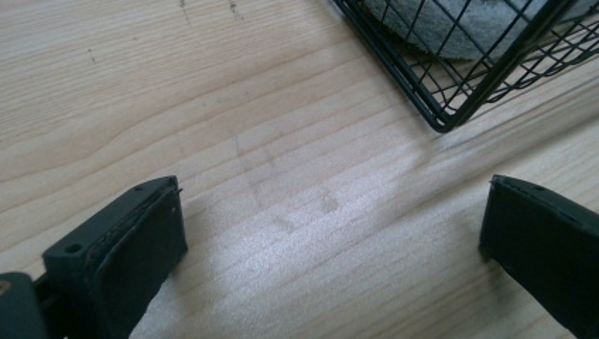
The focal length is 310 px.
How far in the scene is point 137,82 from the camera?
0.125 meters

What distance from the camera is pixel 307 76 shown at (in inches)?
4.95

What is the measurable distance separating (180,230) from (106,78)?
8.3cm

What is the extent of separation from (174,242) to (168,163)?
0.040 metres

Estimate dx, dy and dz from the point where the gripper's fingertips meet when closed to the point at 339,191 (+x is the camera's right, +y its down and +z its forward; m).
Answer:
(0.004, 0.000, -0.007)

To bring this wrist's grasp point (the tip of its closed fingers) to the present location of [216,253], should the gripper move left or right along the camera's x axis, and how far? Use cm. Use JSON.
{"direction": "left", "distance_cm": 3.6}

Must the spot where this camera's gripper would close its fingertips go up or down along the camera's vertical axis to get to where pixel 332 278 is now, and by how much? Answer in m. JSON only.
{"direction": "down", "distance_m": 0.026}

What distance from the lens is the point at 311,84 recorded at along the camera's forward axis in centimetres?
12.4

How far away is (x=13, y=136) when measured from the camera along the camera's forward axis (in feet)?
0.375

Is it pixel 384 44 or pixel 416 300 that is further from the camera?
pixel 384 44

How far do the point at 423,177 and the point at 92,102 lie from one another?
0.130 m

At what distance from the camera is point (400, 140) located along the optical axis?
4.49 inches

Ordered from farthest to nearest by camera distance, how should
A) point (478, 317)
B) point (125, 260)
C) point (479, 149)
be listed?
point (479, 149) → point (478, 317) → point (125, 260)

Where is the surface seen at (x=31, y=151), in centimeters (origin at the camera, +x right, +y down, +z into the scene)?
(-9.9, -0.7, 11.2)

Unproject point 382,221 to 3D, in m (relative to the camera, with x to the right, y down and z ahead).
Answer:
(0.027, 0.017, 0.102)

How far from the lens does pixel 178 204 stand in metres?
0.082

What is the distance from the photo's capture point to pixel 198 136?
11.5cm

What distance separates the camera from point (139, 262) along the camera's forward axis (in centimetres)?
6.6

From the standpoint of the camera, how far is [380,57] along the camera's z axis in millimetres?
123

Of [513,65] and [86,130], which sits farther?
[86,130]

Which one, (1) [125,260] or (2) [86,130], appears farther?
(2) [86,130]

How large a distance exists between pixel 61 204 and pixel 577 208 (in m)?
0.147

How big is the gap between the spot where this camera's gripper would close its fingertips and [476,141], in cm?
5.9

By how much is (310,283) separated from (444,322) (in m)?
0.041

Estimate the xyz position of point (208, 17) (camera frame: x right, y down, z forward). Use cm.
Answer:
(-4.2, -6.9, 13.9)

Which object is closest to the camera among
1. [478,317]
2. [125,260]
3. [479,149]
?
[125,260]
